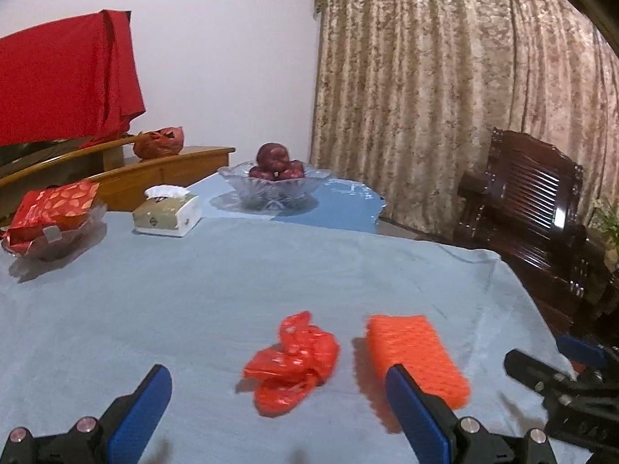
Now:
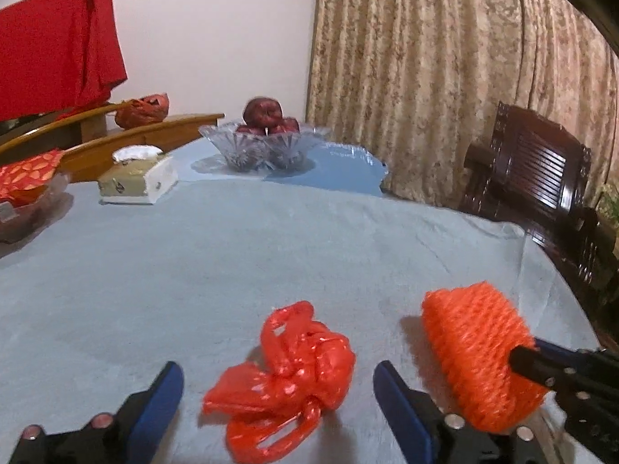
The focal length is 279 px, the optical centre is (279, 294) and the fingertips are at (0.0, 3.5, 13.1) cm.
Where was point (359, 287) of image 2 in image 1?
[347, 304]
